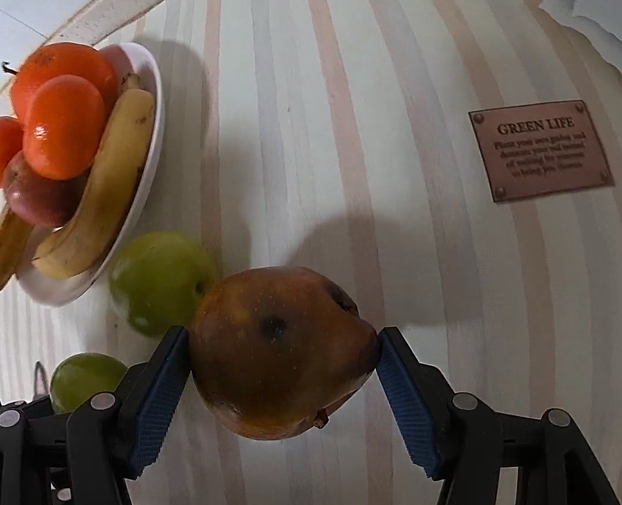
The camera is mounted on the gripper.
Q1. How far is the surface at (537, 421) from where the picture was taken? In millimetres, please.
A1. 68

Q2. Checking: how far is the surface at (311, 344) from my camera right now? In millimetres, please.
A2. 94

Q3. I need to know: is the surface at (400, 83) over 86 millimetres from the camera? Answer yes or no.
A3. yes

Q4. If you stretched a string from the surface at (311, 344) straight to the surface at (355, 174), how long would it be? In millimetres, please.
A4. 100

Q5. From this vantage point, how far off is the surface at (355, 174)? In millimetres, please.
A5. 168

